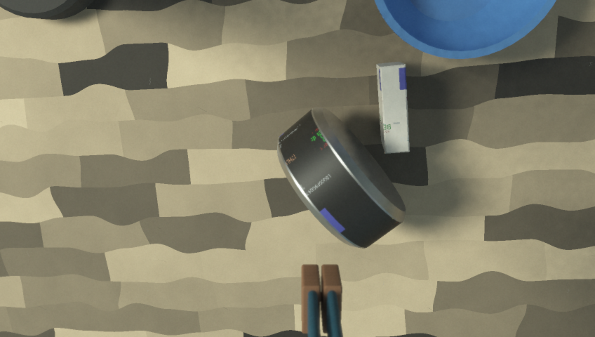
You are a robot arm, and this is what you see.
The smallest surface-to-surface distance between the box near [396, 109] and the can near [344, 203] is 0.4 inches.
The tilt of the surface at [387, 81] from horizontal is 0°.
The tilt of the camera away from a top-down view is 17°.
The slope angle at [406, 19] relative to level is 55°.
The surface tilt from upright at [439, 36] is 35°.
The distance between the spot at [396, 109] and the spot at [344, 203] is 2.7 inches.
